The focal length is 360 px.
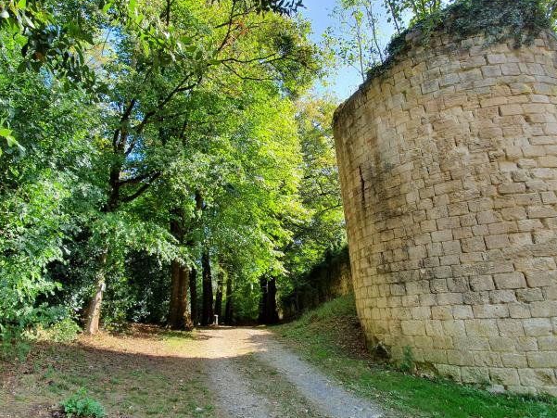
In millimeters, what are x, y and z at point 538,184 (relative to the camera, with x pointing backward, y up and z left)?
(-6081, 405, -4373)

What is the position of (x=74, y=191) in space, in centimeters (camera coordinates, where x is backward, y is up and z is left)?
(-713, 34, 398)

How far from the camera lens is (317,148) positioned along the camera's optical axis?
20.1 metres

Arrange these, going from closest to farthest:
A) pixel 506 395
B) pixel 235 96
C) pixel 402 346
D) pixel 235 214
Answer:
1. pixel 506 395
2. pixel 402 346
3. pixel 235 96
4. pixel 235 214

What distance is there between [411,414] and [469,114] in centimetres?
516

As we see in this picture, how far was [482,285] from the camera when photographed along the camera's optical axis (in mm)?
5997

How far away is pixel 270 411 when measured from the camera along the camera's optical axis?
527cm

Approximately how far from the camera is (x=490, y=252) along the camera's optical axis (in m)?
6.04

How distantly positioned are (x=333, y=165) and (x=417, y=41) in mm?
12097

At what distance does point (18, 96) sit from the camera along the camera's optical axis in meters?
5.82

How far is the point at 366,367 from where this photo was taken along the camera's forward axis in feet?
23.4

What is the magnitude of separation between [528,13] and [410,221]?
4.47 m

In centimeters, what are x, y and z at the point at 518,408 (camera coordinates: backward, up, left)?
(-511, -284, -342)

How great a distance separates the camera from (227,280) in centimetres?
2098

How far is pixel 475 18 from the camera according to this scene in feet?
22.8

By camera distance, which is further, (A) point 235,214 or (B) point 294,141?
(B) point 294,141

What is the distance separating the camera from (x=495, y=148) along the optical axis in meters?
6.37

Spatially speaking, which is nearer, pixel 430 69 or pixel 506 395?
pixel 506 395

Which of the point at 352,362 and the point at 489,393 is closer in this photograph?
the point at 489,393

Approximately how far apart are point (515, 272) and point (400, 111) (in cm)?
368

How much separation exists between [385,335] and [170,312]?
9215 millimetres

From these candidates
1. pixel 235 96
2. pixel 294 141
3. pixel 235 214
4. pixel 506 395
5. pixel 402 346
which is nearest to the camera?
pixel 506 395

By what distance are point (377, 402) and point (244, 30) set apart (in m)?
7.80
